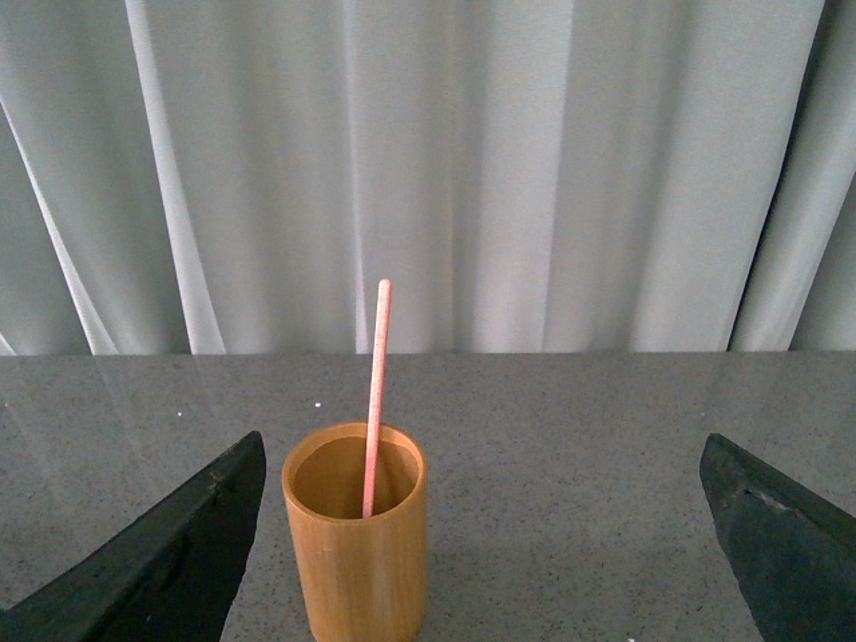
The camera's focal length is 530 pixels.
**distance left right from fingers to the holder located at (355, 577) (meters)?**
Around 0.049 m left.

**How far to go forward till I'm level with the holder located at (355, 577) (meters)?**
Looks like 0.107 m.

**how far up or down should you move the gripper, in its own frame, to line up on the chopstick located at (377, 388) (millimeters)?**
Move 126 mm down.

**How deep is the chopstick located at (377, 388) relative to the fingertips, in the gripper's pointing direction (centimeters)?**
18.8 cm more.

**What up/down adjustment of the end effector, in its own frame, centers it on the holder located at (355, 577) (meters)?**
The gripper should go 0.194 m down.

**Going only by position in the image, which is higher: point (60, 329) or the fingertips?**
Point (60, 329) is higher in the image.

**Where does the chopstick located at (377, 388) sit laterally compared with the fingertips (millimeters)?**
About 40 mm left, I think.

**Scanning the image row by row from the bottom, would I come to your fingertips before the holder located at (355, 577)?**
No.

